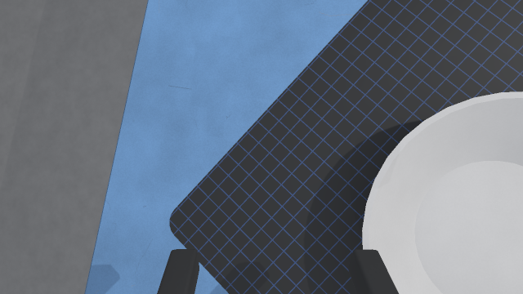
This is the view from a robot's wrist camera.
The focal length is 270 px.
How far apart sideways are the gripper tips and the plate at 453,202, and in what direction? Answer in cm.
Right 10 cm
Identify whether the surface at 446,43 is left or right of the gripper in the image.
Right
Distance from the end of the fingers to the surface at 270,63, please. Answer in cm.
Around 11 cm
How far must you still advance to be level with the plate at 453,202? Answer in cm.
Around 3 cm
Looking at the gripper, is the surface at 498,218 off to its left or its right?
Right
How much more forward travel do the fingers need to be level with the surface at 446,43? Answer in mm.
Around 86 mm
